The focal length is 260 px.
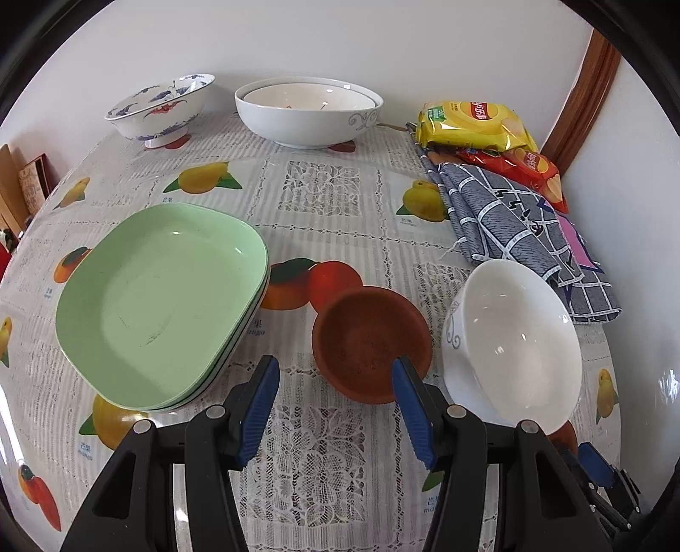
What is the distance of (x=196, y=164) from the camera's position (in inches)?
9.93

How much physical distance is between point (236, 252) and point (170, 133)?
0.903 feet

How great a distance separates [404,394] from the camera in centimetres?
9.5

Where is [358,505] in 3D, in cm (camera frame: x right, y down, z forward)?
(1.4, 12.5, 11.9)

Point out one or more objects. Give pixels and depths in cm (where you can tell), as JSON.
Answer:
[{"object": "plain white wall", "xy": [340, 37]}, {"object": "worktop", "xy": [332, 191], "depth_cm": 25.1}]

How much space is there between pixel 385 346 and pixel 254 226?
0.146m

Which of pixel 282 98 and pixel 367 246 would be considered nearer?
pixel 367 246

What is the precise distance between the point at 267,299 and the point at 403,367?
113mm

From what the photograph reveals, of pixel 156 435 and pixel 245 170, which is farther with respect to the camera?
pixel 245 170

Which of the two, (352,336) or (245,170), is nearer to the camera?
(352,336)

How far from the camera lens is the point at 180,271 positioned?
16.5 centimetres

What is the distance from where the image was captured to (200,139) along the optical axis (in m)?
0.292

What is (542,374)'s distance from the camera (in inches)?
5.79

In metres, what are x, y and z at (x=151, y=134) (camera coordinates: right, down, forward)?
(-0.249, -0.219, 0.237)

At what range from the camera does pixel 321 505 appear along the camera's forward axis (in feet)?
0.383

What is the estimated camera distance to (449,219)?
0.265 m

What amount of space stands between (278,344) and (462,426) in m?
0.126

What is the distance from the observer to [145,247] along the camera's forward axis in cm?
16.8
